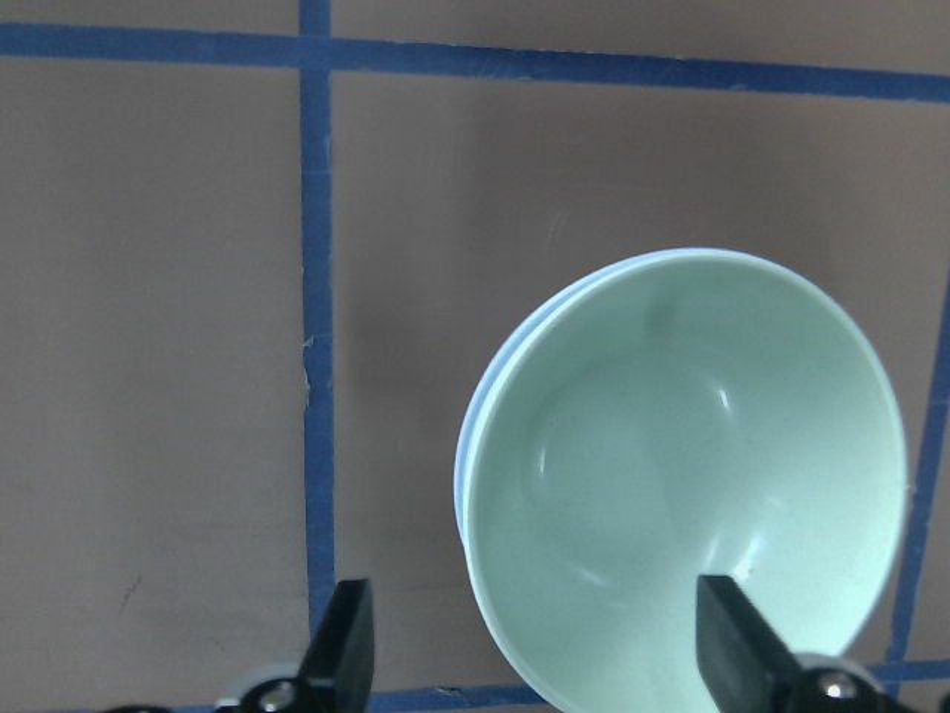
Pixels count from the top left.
> After going 22 centimetres forward, am I still short of the green bowl near (690, 419)?
No.
> how far sideways is the green bowl near (690, 419) from the tool tip
Use a full sentence.
The left/right gap between the gripper fingers and the green bowl near (690, 419) measures 6.3 centimetres right.
> In the end effector's frame, where vertically is the green bowl near (690, 419) compared with the gripper's line of pointing? Use a full sentence.
In the tool frame, the up-or-down offset from the tool line to the green bowl near (690, 419) is 2.6 centimetres up.
